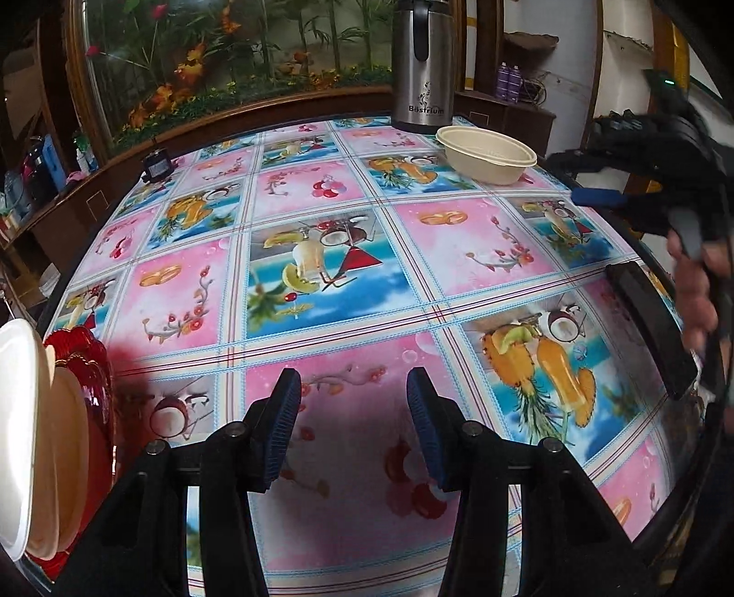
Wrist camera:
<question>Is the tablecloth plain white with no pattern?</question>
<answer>No, it is covered in a colourful printed pattern.</answer>
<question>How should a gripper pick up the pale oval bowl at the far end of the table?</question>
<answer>Pinch it gently by the rim and keep it level, so it doesn't bend or tip.</answer>
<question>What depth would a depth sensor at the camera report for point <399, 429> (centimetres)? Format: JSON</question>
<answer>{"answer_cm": 14.3}</answer>
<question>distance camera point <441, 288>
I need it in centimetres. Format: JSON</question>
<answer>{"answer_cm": 20.8}</answer>
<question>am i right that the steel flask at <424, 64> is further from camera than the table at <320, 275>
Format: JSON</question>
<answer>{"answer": true}</answer>
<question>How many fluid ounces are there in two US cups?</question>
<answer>16 fluid ounces</answer>
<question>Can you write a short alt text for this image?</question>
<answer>A black gripper reaches over a table with a bright patterned cover, with bowls and a metal flask set around it.</answer>
